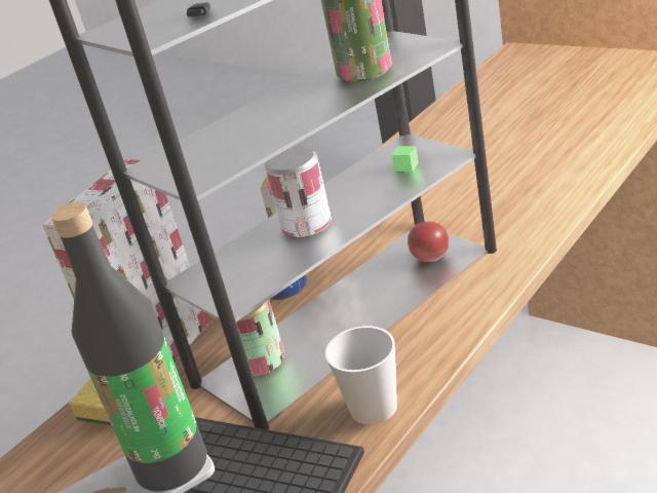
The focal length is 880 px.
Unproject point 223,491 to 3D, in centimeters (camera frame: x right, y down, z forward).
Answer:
(-13.2, 30.6, 110.2)

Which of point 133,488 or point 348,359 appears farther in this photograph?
point 348,359

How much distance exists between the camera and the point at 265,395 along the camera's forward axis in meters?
1.258

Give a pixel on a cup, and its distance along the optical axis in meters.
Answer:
[369,384], 1.125 meters

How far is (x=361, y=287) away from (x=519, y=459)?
39.71 inches

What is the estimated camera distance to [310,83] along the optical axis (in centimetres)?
125.7

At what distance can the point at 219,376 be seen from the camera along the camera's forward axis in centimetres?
131.6

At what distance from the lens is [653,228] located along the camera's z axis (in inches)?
89.29

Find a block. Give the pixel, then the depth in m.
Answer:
(404,158), 1.347 m

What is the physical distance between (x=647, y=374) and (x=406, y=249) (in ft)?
3.907

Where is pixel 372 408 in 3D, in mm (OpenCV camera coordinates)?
(57, 211, 1154)

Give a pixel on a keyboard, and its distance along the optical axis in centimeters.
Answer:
(273, 461), 113.3 centimeters

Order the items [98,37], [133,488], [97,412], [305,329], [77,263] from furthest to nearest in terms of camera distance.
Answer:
[305,329] > [97,412] > [98,37] > [133,488] > [77,263]

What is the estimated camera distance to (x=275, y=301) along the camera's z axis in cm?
146.3

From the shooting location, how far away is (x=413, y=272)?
144.6cm

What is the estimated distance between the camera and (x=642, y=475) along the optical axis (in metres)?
2.108

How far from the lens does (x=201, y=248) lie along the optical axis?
1043mm

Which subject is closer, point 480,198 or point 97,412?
point 97,412

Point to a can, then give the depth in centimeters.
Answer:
(298, 192), 121.1 centimeters

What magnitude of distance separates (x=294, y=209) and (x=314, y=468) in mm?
353

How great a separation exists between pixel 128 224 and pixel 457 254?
0.543 m
